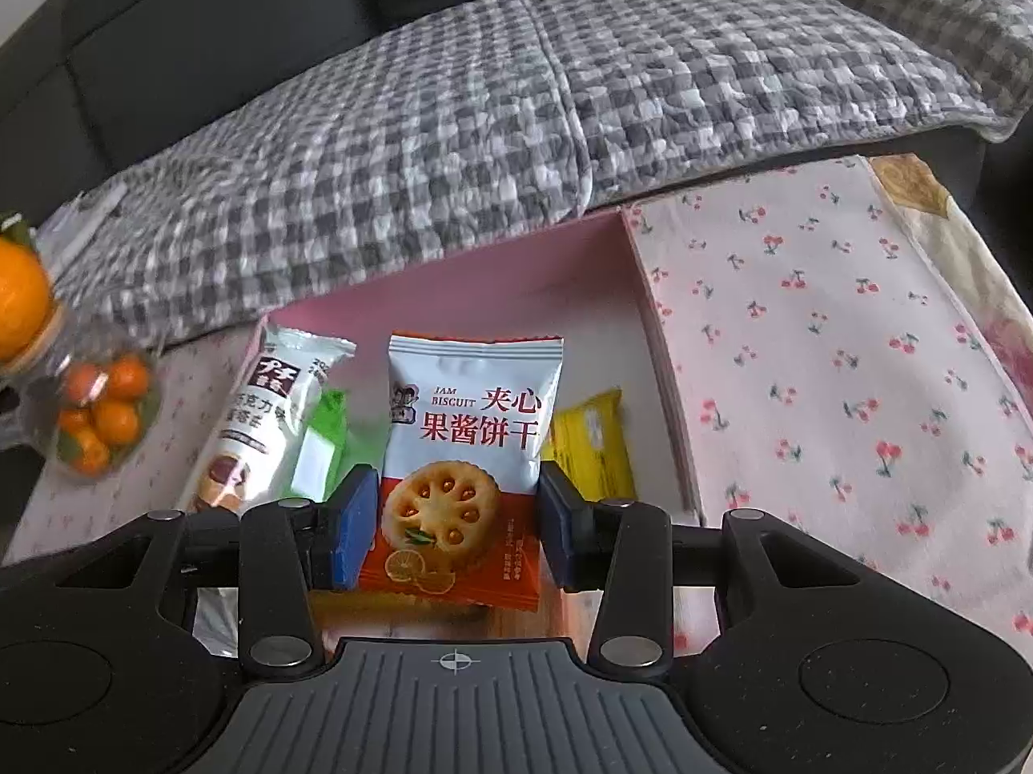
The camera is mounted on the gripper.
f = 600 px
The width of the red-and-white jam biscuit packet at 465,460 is 3.8 centimeters.
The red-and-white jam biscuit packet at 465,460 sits 14.2 centimeters from the camera.
